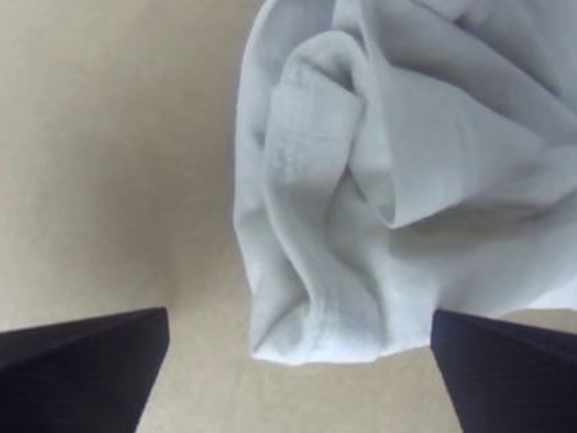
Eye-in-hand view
What's the camera depth reading for the surface at (242, 77), in centimeters? Roughly is fine.
Answer:
13
Work out how far the surface at (228, 206) is from the camera's viewpoint. [centimeters] Roughly is fine.
Answer:
13
does the camera sit more than 7 centimeters from the surface at (57, 190)
Return a boolean.
Answer:
true
So how far is the surface at (147, 57) from the surface at (322, 213), in centimeters? Roughly is fine.
Answer:
6
Find the real distance, not the image one, between the surface at (242, 77) and the surface at (57, 190). [centimeters] Roughly is fine.
Answer:
6
